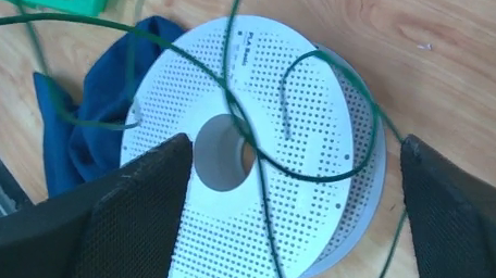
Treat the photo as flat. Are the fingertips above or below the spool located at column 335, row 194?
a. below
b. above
b
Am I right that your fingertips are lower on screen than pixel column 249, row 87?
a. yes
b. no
a
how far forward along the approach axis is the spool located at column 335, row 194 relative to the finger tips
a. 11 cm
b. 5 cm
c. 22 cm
b
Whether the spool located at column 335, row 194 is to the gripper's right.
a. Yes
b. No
a
